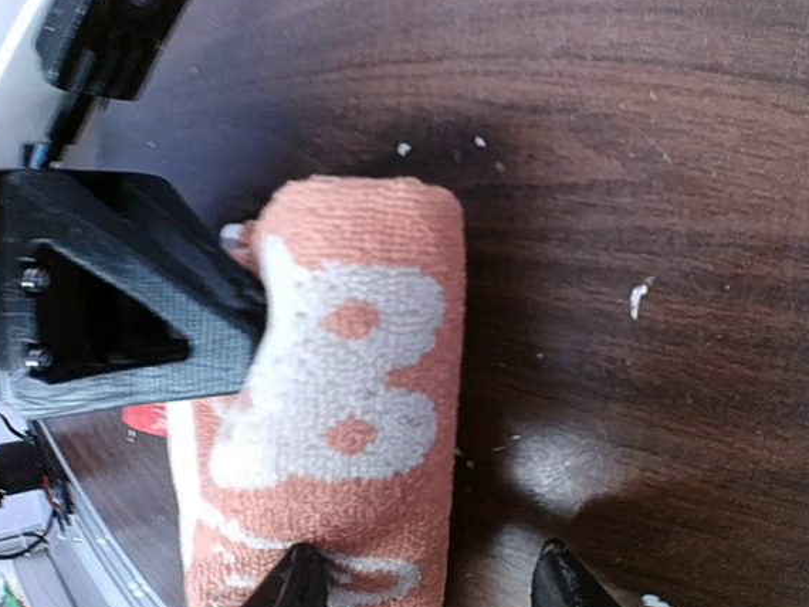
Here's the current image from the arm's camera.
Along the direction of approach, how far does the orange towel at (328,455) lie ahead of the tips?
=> Roughly 0.6 cm ahead of the tips.
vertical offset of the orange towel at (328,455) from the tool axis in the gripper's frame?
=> Move 2.6 cm up.
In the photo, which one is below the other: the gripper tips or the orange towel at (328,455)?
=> The gripper tips appear below the orange towel at (328,455) in the photo.
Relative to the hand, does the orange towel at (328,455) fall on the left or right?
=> For the orange towel at (328,455), it's left.
